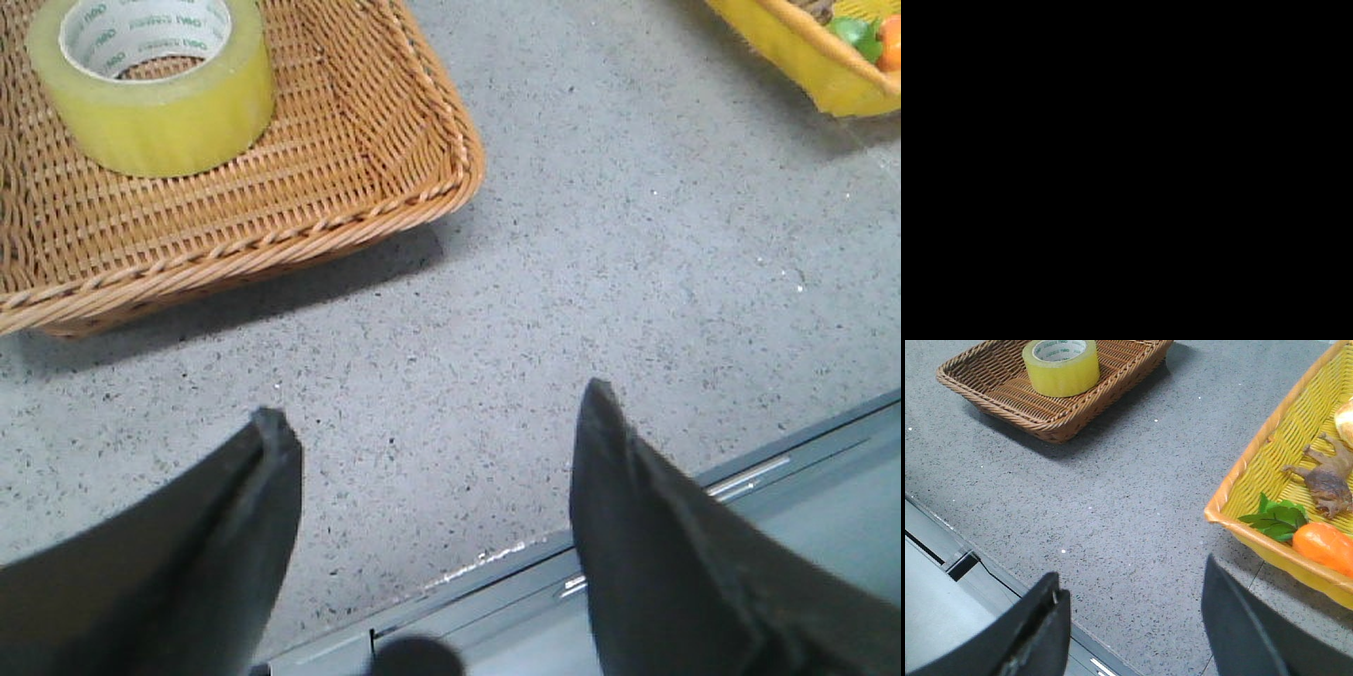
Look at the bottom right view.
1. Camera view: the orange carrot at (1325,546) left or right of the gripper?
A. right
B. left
A
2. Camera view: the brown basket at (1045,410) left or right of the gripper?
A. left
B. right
A
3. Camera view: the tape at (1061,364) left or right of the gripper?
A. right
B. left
B
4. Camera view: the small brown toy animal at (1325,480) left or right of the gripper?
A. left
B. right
B
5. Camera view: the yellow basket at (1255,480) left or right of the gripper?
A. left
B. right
B
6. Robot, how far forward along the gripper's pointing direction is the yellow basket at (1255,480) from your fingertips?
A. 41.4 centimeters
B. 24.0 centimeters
B
